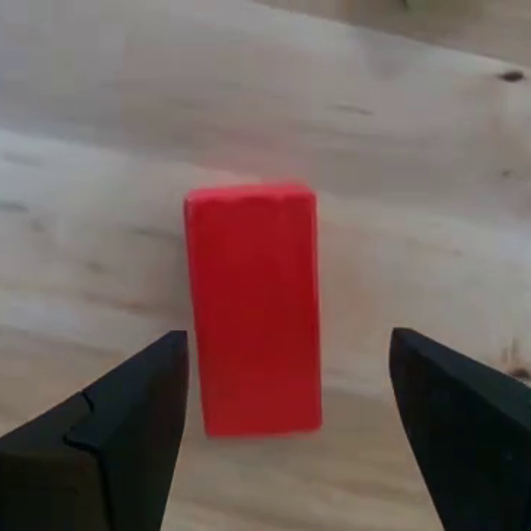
Move the jaws to point at the small red rectangular block located at column 252, row 307: how far each way? Write numbers in words.
one centimetre left, zero centimetres up
Forward gap along the gripper's pointing direction between gripper tips and the small red rectangular block located at column 252, row 307? Write numbers in words.
one centimetre
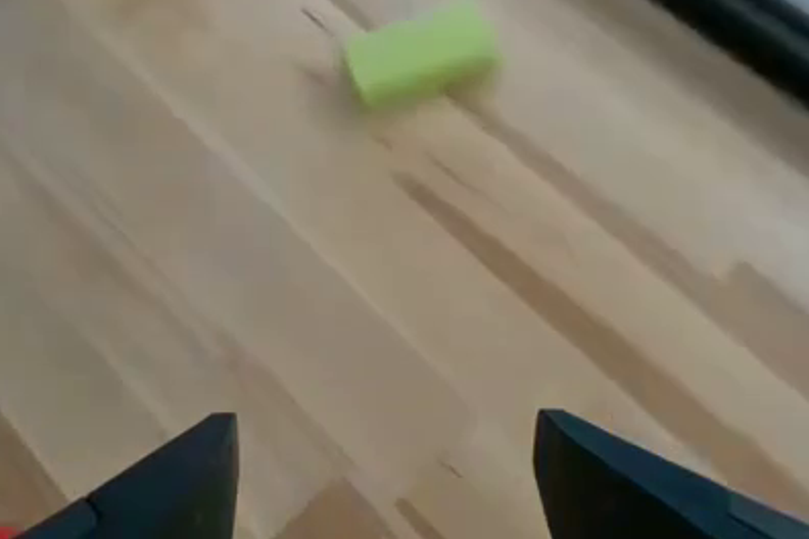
Move the jaws to point at the yellow-green bar located at column 419, row 52: how far each way? Write numbers in words.
three centimetres right, seven centimetres up
Forward gap along the gripper's pointing direction between gripper tips and the yellow-green bar located at column 419, row 52? Write numbers in words.
twenty centimetres
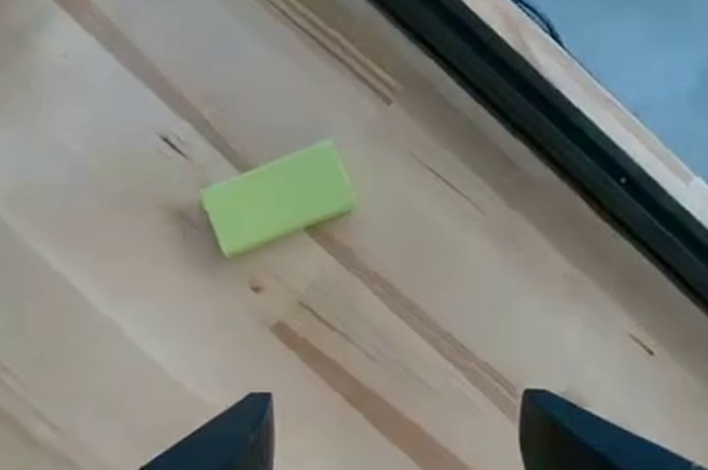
Move the jaws to point at the yellow-green bar located at column 278, row 198: how far each way? Write numbers in words.
four centimetres left, one centimetre up
Forward gap along the gripper's pointing direction between gripper tips and the yellow-green bar located at column 278, row 198? Write numbers in words.
seventeen centimetres
